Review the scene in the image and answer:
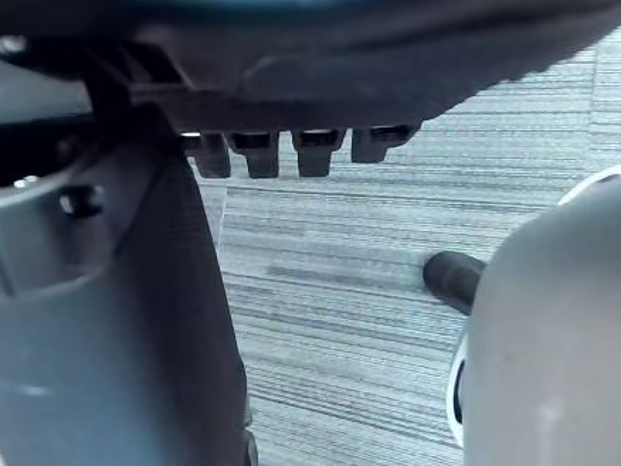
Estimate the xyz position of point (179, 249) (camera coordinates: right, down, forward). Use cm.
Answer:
(-1.9, 0.2, 6.2)

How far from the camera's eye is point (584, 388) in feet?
0.35

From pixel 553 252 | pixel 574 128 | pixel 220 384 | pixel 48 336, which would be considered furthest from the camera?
pixel 574 128

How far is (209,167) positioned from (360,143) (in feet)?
0.13

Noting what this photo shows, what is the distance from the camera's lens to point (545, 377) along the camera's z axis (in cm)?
11.7

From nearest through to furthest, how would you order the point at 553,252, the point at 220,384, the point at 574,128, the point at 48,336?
the point at 48,336
the point at 220,384
the point at 553,252
the point at 574,128

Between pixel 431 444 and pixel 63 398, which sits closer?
pixel 63 398

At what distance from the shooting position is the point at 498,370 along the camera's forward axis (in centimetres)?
13.1

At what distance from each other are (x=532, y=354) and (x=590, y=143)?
546mm

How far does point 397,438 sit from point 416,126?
0.58 m

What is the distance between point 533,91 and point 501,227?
18.1 cm

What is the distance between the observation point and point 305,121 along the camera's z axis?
7.7cm

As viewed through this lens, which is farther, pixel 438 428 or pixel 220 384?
pixel 438 428

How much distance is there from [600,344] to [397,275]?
502 millimetres

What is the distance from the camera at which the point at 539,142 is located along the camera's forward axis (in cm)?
57.8

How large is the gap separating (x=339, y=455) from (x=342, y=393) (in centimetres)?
8.5

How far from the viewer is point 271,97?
2.49 inches

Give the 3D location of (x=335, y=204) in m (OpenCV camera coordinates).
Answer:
(0.036, -0.042, 0.636)

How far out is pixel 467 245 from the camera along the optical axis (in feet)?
1.93

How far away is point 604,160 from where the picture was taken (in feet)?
1.83

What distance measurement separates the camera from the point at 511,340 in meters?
0.13

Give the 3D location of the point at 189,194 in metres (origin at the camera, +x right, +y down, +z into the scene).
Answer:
(-0.020, -0.006, 0.068)

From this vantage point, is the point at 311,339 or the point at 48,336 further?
the point at 311,339
